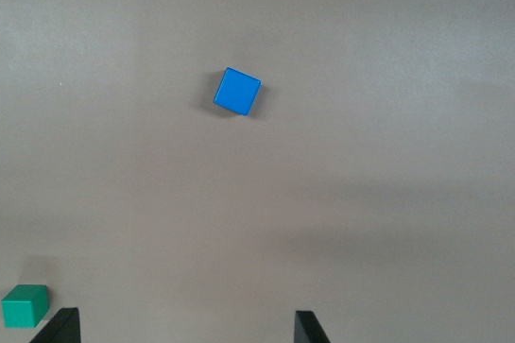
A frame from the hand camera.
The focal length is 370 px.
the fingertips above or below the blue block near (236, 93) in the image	below
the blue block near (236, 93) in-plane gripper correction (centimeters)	4 right, 15 up
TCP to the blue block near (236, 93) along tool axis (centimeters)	34
